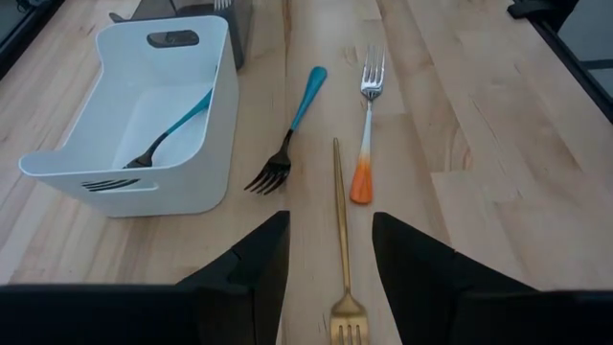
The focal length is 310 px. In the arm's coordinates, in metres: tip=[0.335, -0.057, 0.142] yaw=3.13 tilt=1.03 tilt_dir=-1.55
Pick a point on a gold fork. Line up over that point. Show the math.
Gold fork: at (348, 317)
Where the gripper would land: (335, 329)
Error right in the picture ~ 0.010 m
Error up in the picture ~ 0.007 m
Picture right, in the arm's axes = (cos(yaw), sin(yaw)) = (cos(3.13), sin(3.13)) = (-1.000, 0.012)
Picture up, in the arm's axes = (-sin(yaw), cos(yaw)) = (-0.012, -1.000)
Move = error right * picture right + error up * picture up = 0.010 * (-1.000, 0.012) + 0.007 * (-0.012, -1.000) = (-0.010, -0.007) m
New position = tip + move = (0.335, -0.057) + (-0.010, -0.007) = (0.325, -0.064) m
Distance to move = sqrt((-0.010)**2 + (-0.007)**2) = 0.012 m
Lined up to begin with (within 0.02 m)? 0.012 < 0.02, so yes
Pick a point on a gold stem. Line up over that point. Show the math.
Gold stem: at (341, 212)
Where the gripper would land: (335, 329)
Error right in the picture ~ 0.010 m
Error up in the picture ~ 0.093 m
Picture right, in the arm's axes = (cos(yaw), sin(yaw)) = (cos(3.13), sin(3.13)) = (-1.000, 0.012)
Picture up, in the arm's axes = (-sin(yaw), cos(yaw)) = (-0.012, -1.000)
Move = error right * picture right + error up * picture up = 0.010 * (-1.000, 0.012) + 0.093 * (-0.012, -1.000) = (-0.011, -0.093) m
New position = tip + move = (0.335, -0.057) + (-0.011, -0.093) = (0.324, -0.150) m
Distance to move = sqrt((-0.011)**2 + (-0.093)**2) = 0.094 m
Lined up to begin with (within 0.02 m)? 0.094 >= 0.02, so no
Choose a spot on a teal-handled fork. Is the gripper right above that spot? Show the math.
Teal-handled fork: at (273, 175)
Where the gripper would land: (335, 329)
Error right in the picture ~ -0.053 m
Error up in the picture ~ 0.134 m
Picture right, in the arm's axes = (cos(yaw), sin(yaw)) = (cos(3.13), sin(3.13)) = (-1.000, 0.012)
Picture up, in the arm's axes = (-sin(yaw), cos(yaw)) = (-0.012, -1.000)
Move = error right * picture right + error up * picture up = -0.053 * (-1.000, 0.012) + 0.134 * (-0.012, -1.000) = (0.051, -0.135) m
New position = tip + move = (0.335, -0.057) + (0.051, -0.135) = (0.386, -0.192) m
Distance to move = sqrt(0.051**2 + (-0.135)**2) = 0.144 m
Lined up (within 0.02 m)? 0.144 >= 0.02, so no
